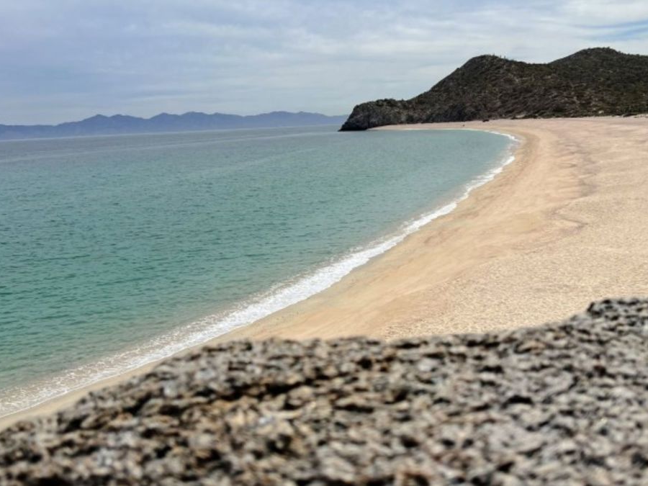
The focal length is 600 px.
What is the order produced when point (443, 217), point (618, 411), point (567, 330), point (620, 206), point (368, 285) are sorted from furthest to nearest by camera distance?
point (443, 217), point (620, 206), point (368, 285), point (567, 330), point (618, 411)

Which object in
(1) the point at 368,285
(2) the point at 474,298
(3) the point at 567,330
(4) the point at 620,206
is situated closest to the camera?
(3) the point at 567,330

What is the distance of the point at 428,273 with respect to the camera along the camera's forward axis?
16.8 meters

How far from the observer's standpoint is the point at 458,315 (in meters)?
12.0

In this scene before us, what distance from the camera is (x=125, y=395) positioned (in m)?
3.59

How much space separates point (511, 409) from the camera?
313 cm

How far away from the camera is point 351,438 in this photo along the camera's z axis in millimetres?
3013

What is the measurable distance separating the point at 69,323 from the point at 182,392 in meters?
13.7

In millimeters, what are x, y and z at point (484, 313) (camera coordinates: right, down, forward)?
(3197, 1408, 11860)

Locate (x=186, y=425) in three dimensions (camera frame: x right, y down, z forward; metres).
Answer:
(-0.73, 0.98, 3.26)

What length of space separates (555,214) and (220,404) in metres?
20.9

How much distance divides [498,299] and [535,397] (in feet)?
32.3

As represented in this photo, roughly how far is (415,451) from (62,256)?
81.0 ft

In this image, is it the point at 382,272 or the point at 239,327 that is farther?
the point at 382,272

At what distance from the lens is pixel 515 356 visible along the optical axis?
364cm

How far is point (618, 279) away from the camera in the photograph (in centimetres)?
1285

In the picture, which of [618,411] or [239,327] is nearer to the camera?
[618,411]

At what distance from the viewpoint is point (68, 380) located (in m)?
12.6

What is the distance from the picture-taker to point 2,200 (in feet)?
165

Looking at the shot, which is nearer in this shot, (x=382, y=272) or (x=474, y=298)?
(x=474, y=298)

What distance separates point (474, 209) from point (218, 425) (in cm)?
2537

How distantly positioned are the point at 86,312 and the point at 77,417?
1417 cm

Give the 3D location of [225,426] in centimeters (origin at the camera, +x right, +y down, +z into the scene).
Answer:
(-51, 96, 318)
